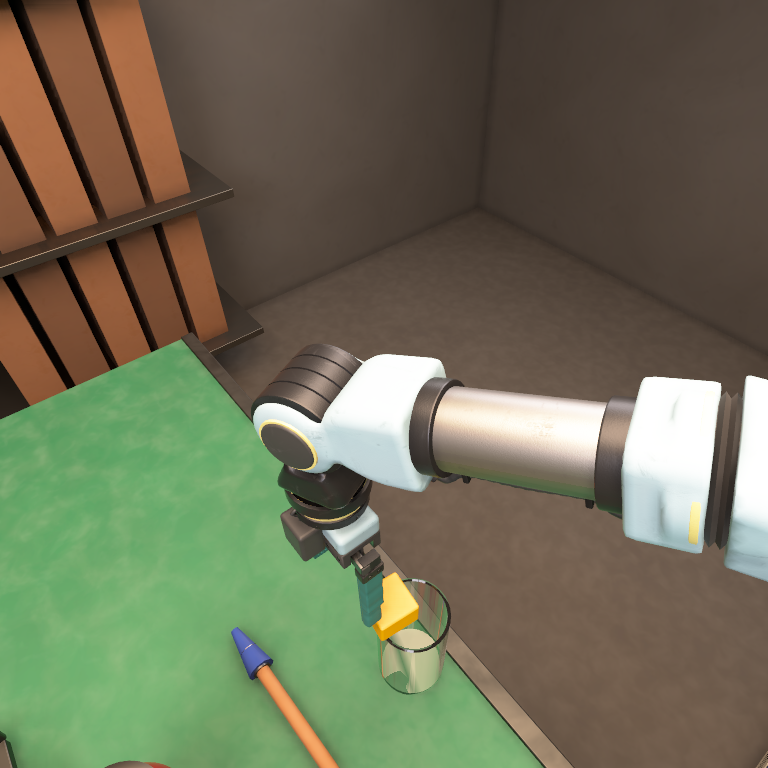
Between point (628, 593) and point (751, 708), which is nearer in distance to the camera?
point (751, 708)

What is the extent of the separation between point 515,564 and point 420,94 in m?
1.897

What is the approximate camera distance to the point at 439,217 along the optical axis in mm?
2896

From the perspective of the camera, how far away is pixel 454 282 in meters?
2.563

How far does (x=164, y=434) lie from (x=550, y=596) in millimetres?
1105

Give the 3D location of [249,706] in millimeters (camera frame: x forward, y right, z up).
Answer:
(646, -150, -360)

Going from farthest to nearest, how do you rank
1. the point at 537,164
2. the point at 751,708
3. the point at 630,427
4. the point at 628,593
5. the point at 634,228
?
the point at 537,164 → the point at 634,228 → the point at 628,593 → the point at 751,708 → the point at 630,427

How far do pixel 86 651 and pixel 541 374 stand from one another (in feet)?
5.756

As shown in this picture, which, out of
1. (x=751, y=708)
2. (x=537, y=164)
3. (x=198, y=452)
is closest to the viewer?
(x=198, y=452)

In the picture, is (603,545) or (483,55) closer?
(603,545)

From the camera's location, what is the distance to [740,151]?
193.2 cm

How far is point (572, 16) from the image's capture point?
2178mm

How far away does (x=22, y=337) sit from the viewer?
1.548 m

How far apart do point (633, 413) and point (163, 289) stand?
1678 millimetres

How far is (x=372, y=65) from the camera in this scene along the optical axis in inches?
86.31

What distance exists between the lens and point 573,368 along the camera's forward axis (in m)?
2.152

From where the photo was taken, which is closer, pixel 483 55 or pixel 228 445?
pixel 228 445

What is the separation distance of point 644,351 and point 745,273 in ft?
1.430

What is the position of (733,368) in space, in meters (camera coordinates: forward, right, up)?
(2.131, 1.287, 0.057)

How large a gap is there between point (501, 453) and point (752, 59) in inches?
83.00

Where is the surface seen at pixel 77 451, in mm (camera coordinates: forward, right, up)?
(915, -485, -107)

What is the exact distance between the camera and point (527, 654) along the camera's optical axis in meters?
1.428

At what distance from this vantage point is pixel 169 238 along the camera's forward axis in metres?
1.656
